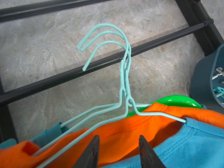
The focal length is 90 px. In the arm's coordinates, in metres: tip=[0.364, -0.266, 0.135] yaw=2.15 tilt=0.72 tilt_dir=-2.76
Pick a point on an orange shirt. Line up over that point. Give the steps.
Orange shirt: at (132, 125)
Where the gripper would land: (117, 134)
Gap right in the image ≈ 0.019 m
Gap up in the image ≈ 0.009 m
Image right, in the arm's axes = (cos(yaw), sin(yaw)) = (cos(2.15), sin(2.15)) = (-0.547, 0.837)
Image up, in the arm's axes = (-sin(yaw), cos(yaw)) = (-0.837, -0.547)
Move = gap right × image right + gap up × image up = 0.019 × (-0.547, 0.837) + 0.009 × (-0.837, -0.547) = (-0.018, 0.011) m
Goal = tip + move = (0.364, -0.266) + (-0.018, 0.011) = (0.346, -0.255) m
Length of the move = √((-0.018)² + 0.011²) = 0.021 m
Lined up already (within 0.02 m)? 0.021 ≥ 0.02, so no
